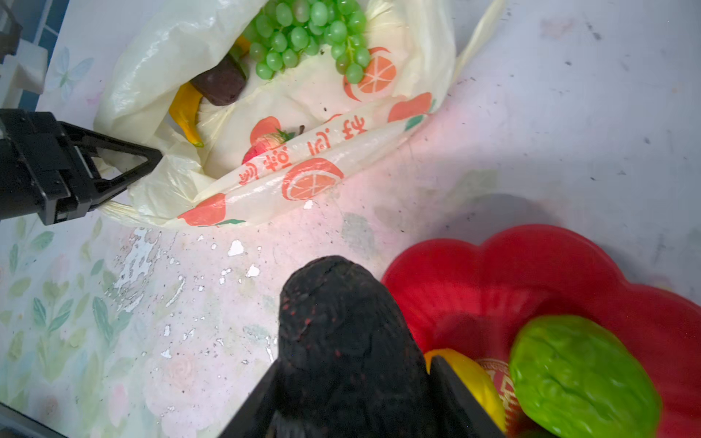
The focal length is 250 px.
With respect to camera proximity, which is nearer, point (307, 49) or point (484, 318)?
point (484, 318)

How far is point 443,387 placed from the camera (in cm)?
7.8

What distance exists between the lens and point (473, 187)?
233 millimetres

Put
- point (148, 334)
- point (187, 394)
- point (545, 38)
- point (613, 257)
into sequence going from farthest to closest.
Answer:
point (148, 334)
point (187, 394)
point (545, 38)
point (613, 257)

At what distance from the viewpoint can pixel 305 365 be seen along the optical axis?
75 millimetres

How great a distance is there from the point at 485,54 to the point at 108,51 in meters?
0.593

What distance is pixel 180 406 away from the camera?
10.78 inches

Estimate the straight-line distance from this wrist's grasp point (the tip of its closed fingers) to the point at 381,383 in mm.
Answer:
27

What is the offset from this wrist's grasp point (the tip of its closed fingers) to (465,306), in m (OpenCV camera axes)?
(0.097, 0.015, 0.118)

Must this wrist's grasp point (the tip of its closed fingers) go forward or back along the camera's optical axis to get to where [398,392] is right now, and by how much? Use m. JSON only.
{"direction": "back", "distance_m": 0.024}

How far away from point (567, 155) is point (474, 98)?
96 mm

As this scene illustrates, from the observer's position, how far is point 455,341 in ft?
0.704

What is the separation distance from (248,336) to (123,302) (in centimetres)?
19.1

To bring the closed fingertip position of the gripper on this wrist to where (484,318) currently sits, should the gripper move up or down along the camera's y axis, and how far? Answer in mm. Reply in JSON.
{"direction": "down", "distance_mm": 24}

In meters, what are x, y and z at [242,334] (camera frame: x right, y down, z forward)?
(-0.120, 0.112, 0.268)

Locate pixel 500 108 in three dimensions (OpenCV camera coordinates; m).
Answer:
(0.143, -0.105, 0.239)

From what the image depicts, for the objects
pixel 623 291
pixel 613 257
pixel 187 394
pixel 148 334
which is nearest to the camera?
pixel 623 291

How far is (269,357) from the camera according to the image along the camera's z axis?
0.843 ft

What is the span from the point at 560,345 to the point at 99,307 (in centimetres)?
49.8

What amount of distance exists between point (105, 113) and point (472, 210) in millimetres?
357

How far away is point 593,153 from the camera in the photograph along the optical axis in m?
0.213

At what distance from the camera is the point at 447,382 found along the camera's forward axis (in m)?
0.078

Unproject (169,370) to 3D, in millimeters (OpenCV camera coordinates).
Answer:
(-212, 157, 284)

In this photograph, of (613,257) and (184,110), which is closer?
(613,257)

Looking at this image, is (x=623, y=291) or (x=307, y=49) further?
(x=307, y=49)

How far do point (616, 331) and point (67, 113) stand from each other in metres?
0.761

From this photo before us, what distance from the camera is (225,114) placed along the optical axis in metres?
0.325
